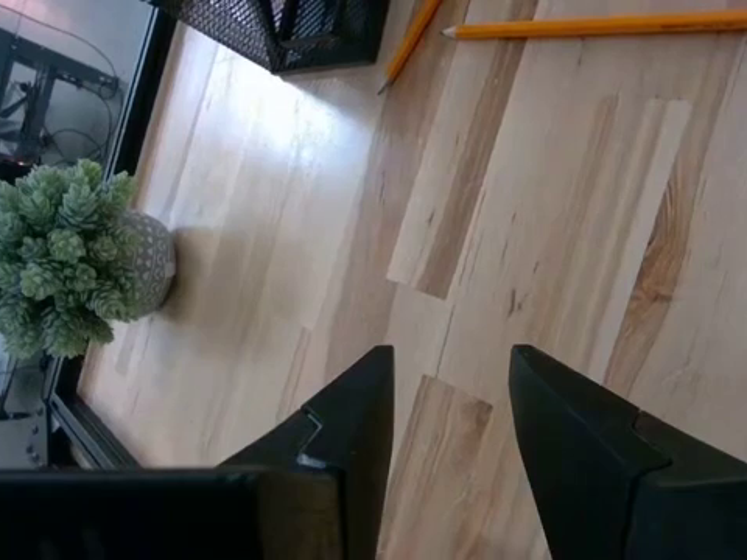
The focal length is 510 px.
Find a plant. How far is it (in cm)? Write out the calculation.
Pixel: (41, 265)
Edges: (35, 170), (35, 352)
Size in pixels = 352 − 170 = 182 px
Physical size ≈ 12.8 cm
Depth = focal length × physical size / size in pixels = 510 × 12.8 / 182 = 35.9 cm
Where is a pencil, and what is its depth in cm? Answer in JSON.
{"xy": [615, 25], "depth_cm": 22.3}
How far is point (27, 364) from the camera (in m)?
2.879
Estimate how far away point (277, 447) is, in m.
0.063
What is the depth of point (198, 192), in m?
0.427
